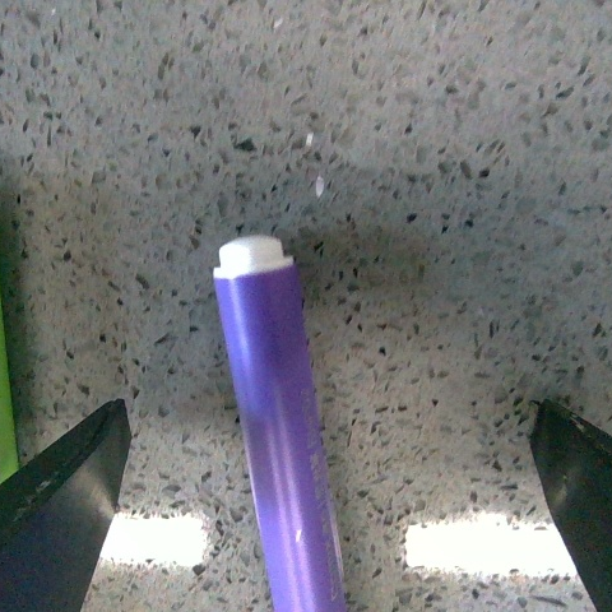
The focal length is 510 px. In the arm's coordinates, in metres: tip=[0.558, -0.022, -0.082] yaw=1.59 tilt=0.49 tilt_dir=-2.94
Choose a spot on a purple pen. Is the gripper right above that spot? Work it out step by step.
Purple pen: pixel (259, 293)
Spot straight below the gripper: (324, 420)
Offset right in the picture ≈ -0.012 m
Offset up in the picture ≈ 0.025 m
Picture right, in the arm's axes = (cos(yaw), sin(yaw)) = (cos(1.59), sin(1.59)) = (-0.019, 1.000)
Picture up, in the arm's axes = (-sin(yaw), cos(yaw)) = (-1.000, -0.019)
Move = offset right × picture right + offset up × picture up = -0.012 × (-0.019, 1.000) + 0.025 × (-1.000, -0.019) = (-0.025, -0.012) m
Goal = tip + move = (0.558, -0.022) + (-0.025, -0.012) = (0.533, -0.034) m
Length of the move = √((-0.025)² + (-0.012)²) = 0.028 m
Lined up (within 0.02 m)? 0.028 ≥ 0.02, so no
